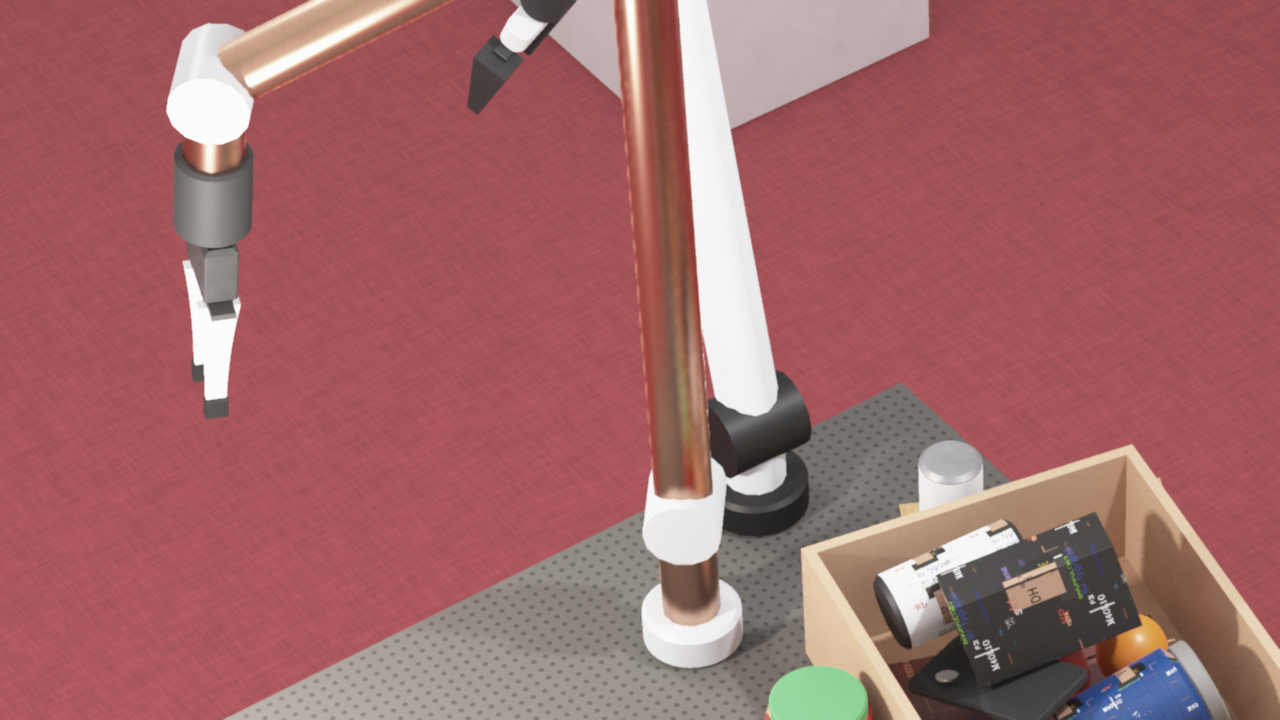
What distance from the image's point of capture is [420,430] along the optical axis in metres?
5.59

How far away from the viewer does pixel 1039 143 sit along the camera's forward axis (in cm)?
591.5

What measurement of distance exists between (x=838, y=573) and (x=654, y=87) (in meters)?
0.53

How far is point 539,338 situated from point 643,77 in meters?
2.04

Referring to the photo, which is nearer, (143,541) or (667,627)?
(667,627)

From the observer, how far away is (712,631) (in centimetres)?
404.8

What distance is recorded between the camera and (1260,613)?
5.29 metres

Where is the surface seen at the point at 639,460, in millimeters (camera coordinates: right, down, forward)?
(-1, 114, 5528)

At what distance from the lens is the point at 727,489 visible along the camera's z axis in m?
4.18

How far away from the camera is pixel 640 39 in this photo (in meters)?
3.65

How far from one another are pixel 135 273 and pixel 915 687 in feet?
6.85

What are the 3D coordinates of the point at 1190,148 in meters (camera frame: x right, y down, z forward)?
(0.666, -0.256, 5.892)

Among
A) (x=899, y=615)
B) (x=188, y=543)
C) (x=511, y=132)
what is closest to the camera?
(x=899, y=615)

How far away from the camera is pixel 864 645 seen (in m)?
3.90

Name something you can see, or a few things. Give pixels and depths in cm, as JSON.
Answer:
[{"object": "box", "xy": [1039, 600], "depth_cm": 387.1}]

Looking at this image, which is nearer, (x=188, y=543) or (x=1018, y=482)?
(x=1018, y=482)

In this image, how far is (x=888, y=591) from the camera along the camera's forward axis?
12.889 ft

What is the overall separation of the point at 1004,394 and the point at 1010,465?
120 millimetres
